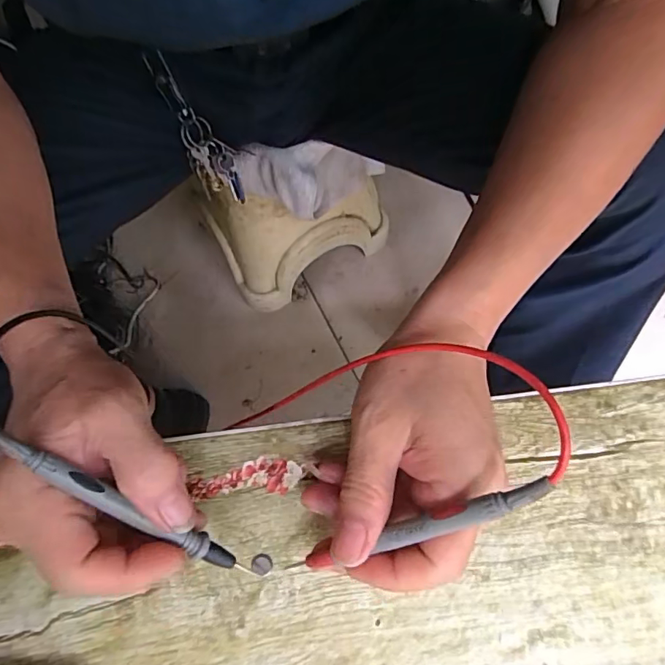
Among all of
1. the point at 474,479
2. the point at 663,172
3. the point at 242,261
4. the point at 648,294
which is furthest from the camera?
the point at 242,261

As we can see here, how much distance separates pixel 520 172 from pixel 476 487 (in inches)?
6.89

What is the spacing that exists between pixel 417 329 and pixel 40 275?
21.8 cm

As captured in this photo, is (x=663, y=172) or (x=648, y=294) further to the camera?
(x=648, y=294)

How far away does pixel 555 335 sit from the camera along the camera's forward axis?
0.505m

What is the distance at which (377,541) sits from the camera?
0.220 m

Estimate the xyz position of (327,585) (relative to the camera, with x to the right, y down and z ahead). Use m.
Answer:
(-0.003, 0.140, 0.271)

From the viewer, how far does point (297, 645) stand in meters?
0.260

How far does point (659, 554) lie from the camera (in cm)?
27.2

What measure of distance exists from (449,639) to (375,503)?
0.103 metres

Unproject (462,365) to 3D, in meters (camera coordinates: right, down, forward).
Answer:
(0.062, 0.016, 0.235)

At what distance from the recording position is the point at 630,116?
0.869 feet

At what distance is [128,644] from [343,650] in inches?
4.55

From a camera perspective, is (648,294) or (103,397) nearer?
(103,397)

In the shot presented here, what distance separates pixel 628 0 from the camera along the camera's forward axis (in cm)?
26.8

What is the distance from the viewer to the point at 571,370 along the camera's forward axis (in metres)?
0.517

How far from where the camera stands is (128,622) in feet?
0.876

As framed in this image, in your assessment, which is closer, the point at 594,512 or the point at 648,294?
the point at 594,512

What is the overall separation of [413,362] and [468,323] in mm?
38

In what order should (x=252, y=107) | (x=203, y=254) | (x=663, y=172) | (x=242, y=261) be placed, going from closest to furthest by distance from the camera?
(x=663, y=172), (x=252, y=107), (x=242, y=261), (x=203, y=254)

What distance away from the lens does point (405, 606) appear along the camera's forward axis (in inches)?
10.47

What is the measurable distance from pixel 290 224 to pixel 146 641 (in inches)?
21.89

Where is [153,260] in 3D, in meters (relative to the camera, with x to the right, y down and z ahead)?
(-0.334, -0.134, 0.910)
